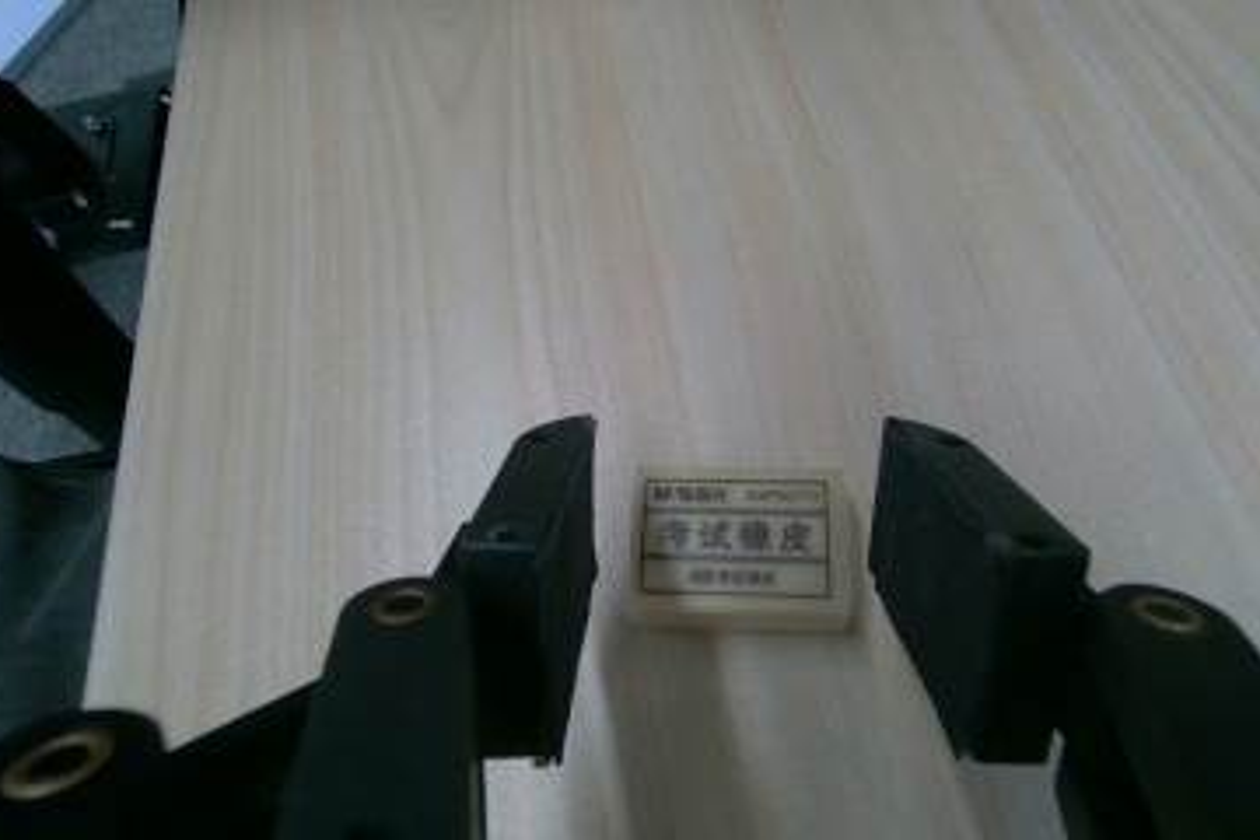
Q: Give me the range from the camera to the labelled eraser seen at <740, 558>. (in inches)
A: Around 4.3 in
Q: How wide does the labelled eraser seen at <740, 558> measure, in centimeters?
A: Around 3.1 cm
